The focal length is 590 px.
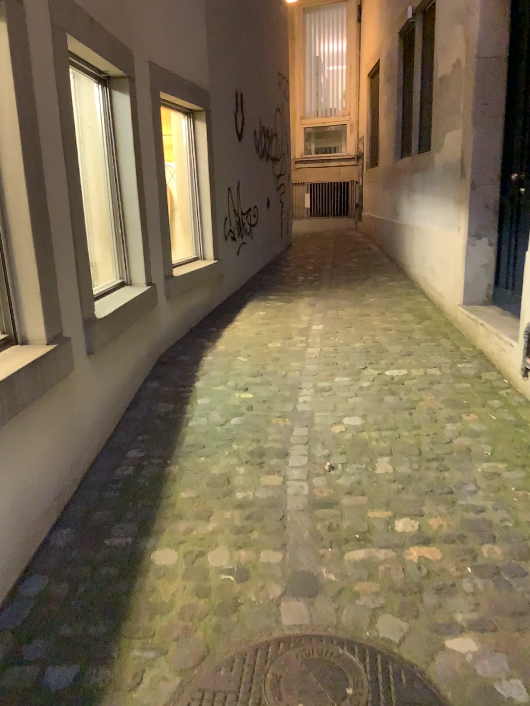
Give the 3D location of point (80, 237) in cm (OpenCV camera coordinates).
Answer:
(-76, -45, 243)

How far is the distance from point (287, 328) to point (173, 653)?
2.93 metres

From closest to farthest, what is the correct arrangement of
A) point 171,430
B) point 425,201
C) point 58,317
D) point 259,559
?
point 259,559 < point 58,317 < point 171,430 < point 425,201

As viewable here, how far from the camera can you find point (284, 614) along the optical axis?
5.66 feet

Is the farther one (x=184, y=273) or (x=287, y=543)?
(x=184, y=273)

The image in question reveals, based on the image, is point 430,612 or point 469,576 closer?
point 430,612

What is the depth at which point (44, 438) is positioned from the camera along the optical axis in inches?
81.1

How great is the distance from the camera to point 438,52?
4.29m

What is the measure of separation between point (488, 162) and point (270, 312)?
1.94 metres

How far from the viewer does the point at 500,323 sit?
12.0 feet

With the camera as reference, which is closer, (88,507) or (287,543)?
(287,543)

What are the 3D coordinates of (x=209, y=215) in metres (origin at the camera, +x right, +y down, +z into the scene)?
(-0.44, -1.07, 4.81)

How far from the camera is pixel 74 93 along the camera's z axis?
2963 mm

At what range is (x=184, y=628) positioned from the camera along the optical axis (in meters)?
1.68

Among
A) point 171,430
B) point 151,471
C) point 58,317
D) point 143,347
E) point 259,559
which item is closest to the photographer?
point 259,559

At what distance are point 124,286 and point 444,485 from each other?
2.10 m

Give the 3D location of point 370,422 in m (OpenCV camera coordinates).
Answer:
(0.51, 0.37, 2.84)

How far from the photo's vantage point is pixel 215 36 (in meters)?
4.96

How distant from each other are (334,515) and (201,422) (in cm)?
97

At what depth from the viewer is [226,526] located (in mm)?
2121

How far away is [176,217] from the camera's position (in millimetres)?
4410

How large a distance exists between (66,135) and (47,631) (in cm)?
178

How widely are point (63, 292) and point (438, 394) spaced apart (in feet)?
6.36
